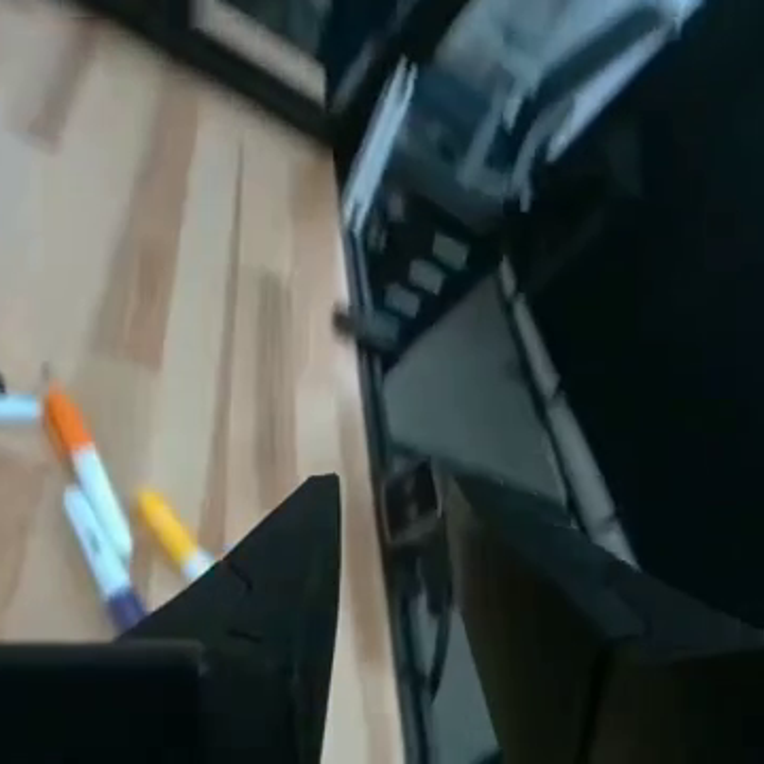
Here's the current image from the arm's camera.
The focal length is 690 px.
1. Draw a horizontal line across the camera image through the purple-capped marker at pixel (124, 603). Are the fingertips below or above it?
above
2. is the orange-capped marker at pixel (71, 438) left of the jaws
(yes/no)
yes
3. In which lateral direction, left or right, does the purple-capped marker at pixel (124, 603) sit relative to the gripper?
left
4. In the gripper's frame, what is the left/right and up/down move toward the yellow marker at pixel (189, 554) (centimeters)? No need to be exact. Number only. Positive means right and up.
-8, -12
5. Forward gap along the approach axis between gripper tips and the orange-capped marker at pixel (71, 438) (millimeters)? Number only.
186
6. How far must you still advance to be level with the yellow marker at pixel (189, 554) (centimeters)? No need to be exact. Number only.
17
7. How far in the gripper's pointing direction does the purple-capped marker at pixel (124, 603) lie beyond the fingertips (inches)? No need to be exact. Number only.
5
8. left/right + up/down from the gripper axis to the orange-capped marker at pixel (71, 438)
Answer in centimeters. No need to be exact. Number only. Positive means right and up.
-13, -7
